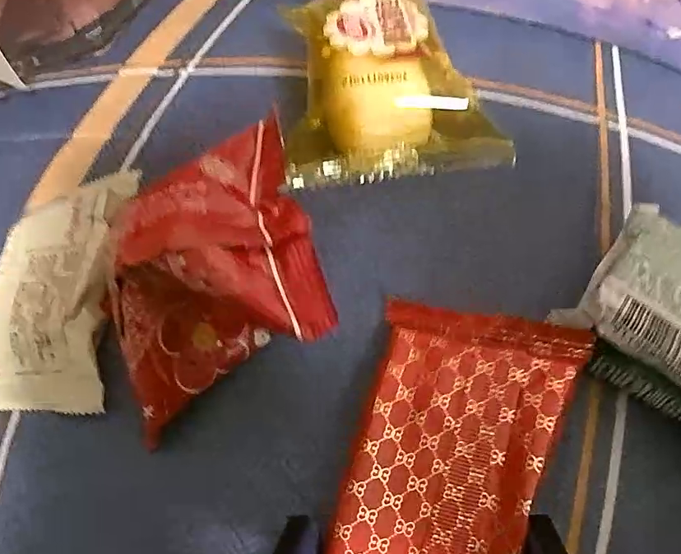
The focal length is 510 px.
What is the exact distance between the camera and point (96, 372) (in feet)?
0.476

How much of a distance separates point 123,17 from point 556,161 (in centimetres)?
26.9

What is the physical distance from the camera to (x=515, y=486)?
10.0cm

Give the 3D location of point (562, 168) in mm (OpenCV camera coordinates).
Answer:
(79, -43, 170)

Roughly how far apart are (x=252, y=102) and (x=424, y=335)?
131 mm

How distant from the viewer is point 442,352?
12.3cm

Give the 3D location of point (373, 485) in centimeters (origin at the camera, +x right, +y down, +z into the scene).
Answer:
(0.7, 4.9, 11.2)

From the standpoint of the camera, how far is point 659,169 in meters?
0.169

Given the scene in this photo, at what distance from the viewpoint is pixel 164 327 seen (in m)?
0.122

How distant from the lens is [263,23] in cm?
23.8

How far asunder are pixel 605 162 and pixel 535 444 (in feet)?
0.401

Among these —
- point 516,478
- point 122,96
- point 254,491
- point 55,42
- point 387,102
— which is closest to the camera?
point 516,478

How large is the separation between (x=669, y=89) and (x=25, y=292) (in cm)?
28.9

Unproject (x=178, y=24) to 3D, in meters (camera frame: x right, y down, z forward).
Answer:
(-0.095, -0.148, 0.253)

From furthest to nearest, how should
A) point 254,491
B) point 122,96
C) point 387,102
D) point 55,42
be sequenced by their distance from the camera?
point 55,42 → point 122,96 → point 387,102 → point 254,491

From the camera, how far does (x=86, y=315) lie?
0.153 m

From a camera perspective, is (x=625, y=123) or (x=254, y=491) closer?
(x=254, y=491)

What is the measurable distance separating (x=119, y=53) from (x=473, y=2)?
7.32 inches

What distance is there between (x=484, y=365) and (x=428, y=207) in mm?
66

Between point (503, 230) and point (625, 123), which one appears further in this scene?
point (625, 123)

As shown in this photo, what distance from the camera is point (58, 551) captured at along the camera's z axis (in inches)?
4.77

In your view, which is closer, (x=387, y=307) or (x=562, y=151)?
(x=387, y=307)

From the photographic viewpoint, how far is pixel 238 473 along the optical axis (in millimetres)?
128
